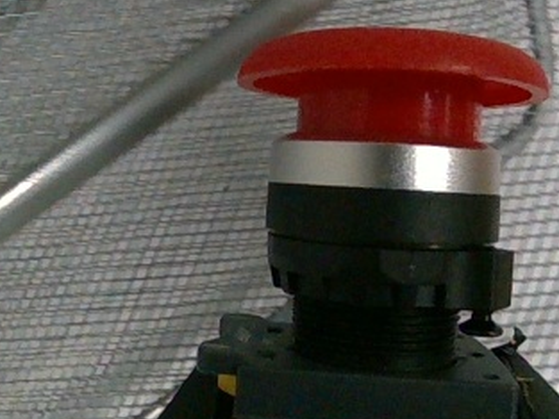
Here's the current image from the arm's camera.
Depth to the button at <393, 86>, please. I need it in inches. 3.2
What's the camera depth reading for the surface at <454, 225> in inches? 3.2
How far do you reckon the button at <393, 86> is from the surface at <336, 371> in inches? 1.3
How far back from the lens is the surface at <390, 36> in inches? 3.2
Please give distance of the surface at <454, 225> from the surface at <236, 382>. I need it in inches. 1.2
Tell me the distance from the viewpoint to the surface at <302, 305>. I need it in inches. 3.4
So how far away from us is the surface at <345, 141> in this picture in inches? 3.2
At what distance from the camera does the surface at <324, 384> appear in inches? 3.1
